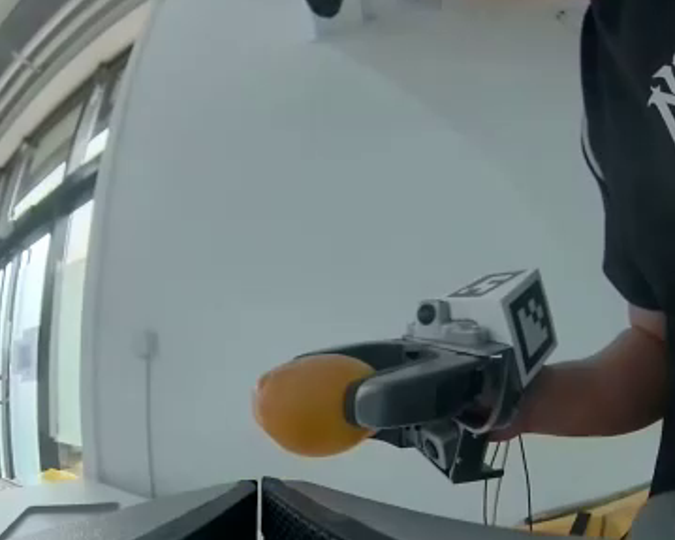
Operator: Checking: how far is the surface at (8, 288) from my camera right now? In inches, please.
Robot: 47.4 inches.
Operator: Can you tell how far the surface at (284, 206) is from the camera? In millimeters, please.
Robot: 716 millimeters.
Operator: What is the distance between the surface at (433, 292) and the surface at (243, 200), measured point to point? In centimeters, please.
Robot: 51.5 centimeters.
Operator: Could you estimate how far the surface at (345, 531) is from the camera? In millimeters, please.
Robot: 56 millimeters.
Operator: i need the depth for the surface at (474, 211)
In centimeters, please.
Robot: 65.7 centimeters.
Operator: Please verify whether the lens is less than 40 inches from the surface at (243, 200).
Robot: Yes.
